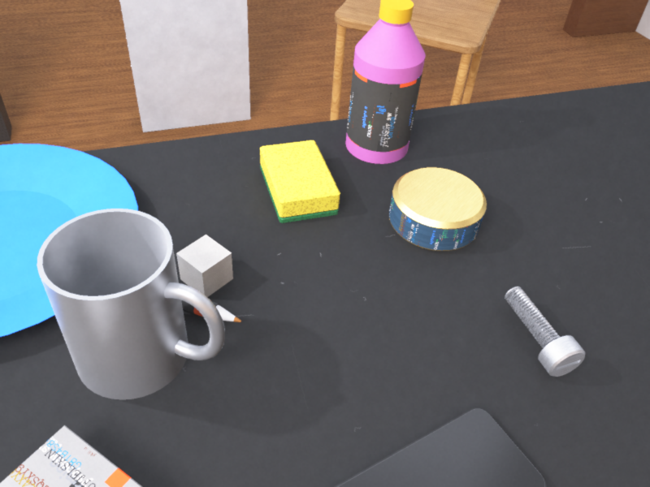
**Question:** Quick one: depth of the bolt seen at column 554, row 347, in millimetres? Number only.
**Answer:** 445

**Question:** Find the distance between the sponge seen at column 299, row 181 and the camera. Measure in millimetres. Number only.
**Answer:** 566

**Question:** What distance is the block seen at column 205, row 265 from the camera at, in millimetres? Number only.
**Answer:** 478

**Question:** The can seen at column 437, row 209 — depth, in millimetres? Number only.
**Answer:** 537

**Question:** Of the spot at column 246, row 117 and the spot at column 54, row 196, which lies nearer to the camera?
**Answer:** spot at column 54, row 196

